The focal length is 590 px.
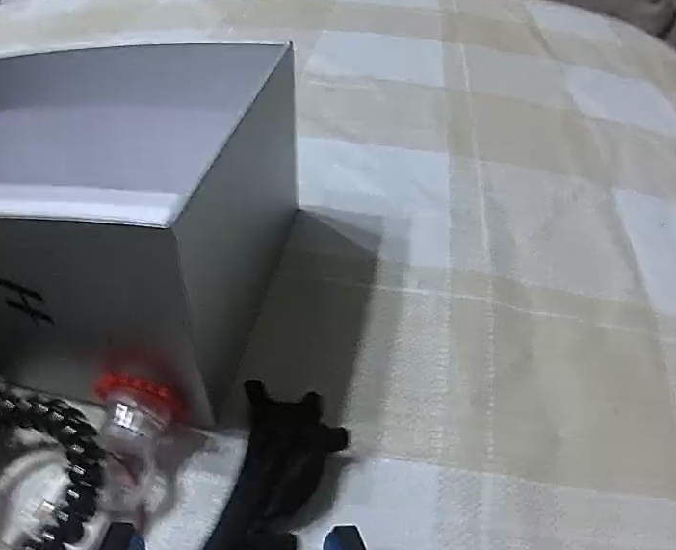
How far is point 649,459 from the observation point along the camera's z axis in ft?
0.476

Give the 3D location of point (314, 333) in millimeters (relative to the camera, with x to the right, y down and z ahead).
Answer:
(-7, 17, 173)

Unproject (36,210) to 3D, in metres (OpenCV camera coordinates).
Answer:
(-0.118, -0.030, 0.215)

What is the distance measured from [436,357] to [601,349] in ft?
0.184

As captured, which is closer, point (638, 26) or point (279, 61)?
point (279, 61)

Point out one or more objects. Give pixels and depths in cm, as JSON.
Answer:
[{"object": "long black hair clip", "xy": [260, 488], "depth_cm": 12.8}]

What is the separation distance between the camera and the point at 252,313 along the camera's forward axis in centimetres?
17.1

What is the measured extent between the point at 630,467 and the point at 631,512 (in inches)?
0.54

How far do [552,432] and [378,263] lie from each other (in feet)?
0.258

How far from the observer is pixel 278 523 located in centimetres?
12.7

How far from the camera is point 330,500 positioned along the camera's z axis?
0.134 meters

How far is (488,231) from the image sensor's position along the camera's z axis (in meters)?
0.213

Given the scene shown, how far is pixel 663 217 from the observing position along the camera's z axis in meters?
0.232

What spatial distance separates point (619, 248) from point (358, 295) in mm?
109

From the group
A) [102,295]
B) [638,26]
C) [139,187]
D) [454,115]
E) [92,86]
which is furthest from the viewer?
[638,26]

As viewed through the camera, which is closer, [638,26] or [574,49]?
[574,49]

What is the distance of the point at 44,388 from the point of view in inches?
5.80

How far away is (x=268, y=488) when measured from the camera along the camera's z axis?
12.9cm
